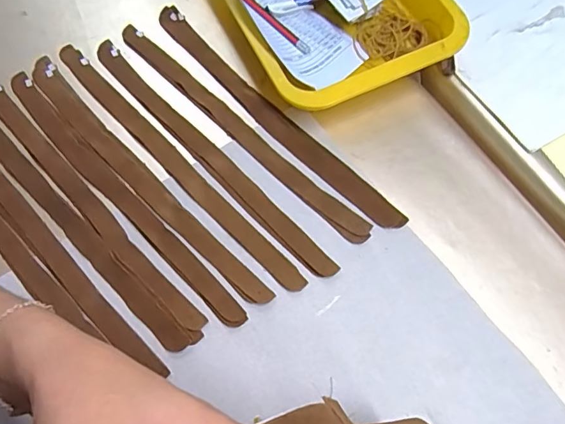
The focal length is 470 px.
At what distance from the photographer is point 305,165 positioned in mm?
438

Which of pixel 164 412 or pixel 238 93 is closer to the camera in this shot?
pixel 164 412

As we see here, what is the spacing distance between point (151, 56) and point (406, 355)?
0.369m

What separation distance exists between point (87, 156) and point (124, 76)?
97 mm

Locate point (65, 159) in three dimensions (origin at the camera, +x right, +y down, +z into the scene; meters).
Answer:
(-0.197, -0.047, 0.415)

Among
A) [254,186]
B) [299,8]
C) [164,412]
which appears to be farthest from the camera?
[299,8]

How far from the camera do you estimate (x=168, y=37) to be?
0.481 meters

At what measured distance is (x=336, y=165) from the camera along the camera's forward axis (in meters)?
0.443

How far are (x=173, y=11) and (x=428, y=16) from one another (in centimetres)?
26.3

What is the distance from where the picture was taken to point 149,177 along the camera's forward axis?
16.41 inches

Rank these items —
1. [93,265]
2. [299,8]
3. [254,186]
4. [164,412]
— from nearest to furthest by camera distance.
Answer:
[164,412] < [93,265] < [254,186] < [299,8]

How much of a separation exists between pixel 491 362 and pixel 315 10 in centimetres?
37.7

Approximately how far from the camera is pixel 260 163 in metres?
0.435

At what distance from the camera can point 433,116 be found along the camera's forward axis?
0.474m

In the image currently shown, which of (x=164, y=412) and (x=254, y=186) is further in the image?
(x=254, y=186)

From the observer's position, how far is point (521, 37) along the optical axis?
0.510m

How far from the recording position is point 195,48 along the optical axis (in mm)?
481

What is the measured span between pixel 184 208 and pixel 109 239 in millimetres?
69

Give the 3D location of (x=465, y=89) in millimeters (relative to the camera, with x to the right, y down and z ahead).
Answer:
(182, -123, 482)

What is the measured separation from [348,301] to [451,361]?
92 mm

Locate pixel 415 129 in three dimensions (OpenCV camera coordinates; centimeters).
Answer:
(12.8, -8.0, 46.3)

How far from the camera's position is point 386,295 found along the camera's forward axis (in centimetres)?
39.8

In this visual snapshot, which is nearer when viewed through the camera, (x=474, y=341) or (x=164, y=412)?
(x=164, y=412)
